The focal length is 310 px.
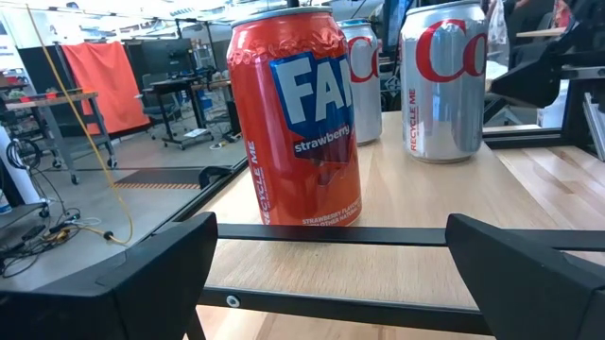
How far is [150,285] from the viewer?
6.8 cm

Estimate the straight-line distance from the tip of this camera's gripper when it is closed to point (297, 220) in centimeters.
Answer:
9.0

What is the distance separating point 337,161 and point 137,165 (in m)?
4.524

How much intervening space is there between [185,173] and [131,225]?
1102mm

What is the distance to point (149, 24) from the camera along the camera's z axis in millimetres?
5090

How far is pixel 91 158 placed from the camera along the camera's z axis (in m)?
4.639

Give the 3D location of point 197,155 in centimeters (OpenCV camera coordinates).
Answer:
(-145.3, -23.6, 411.4)

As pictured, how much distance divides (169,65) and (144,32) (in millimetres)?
1312

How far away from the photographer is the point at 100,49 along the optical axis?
489.7cm

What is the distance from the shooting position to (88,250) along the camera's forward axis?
2.340 metres

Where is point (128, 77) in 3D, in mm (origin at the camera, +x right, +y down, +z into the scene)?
(-3033, -1629, 5201)

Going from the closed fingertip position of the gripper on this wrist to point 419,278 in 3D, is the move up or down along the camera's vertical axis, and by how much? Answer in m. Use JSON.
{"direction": "down", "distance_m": 0.029}

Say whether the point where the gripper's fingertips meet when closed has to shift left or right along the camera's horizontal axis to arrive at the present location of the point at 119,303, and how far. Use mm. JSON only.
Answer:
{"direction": "left", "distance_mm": 46}

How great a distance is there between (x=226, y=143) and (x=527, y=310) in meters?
4.640

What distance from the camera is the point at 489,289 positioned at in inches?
3.39

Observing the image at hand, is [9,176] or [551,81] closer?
[551,81]

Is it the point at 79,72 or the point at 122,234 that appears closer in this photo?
the point at 122,234

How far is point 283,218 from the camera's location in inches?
7.92

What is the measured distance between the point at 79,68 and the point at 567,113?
6.009m

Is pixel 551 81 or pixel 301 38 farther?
pixel 551 81

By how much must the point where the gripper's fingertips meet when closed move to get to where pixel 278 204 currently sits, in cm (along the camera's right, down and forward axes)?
(-2.7, 0.2, 9.0)

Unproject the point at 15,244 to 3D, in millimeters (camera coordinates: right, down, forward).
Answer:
(-2477, 611, 2593)

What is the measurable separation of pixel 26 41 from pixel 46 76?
69.2 centimetres

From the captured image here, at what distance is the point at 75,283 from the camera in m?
0.058

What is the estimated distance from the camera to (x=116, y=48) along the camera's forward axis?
16.514 ft

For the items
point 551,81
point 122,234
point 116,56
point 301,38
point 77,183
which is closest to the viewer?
point 301,38

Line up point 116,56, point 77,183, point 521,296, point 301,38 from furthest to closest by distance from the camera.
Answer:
point 116,56 → point 77,183 → point 301,38 → point 521,296
